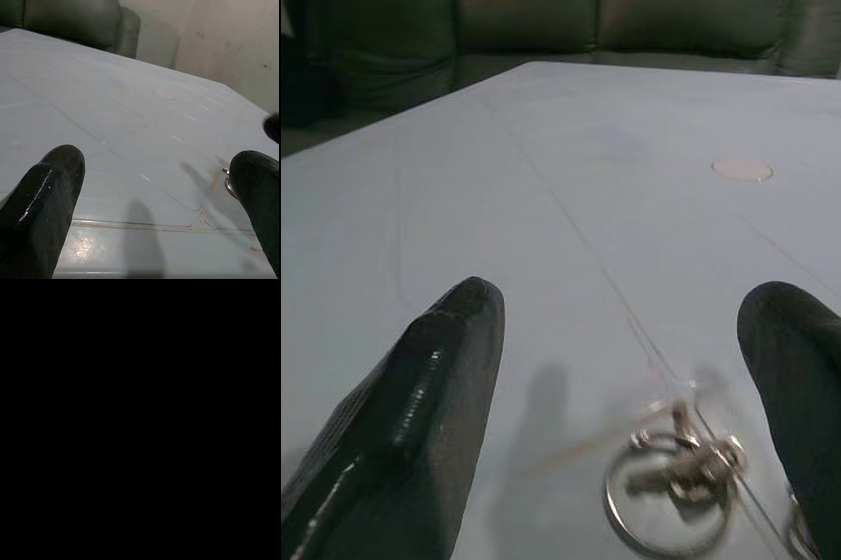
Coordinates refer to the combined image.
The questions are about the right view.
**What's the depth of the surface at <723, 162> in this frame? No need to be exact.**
40 centimetres

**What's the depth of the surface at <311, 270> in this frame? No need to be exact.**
28 centimetres

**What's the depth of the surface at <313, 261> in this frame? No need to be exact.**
29 centimetres

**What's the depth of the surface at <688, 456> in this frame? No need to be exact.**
16 centimetres

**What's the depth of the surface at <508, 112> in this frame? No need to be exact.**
54 centimetres

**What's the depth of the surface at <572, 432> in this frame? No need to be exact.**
18 centimetres

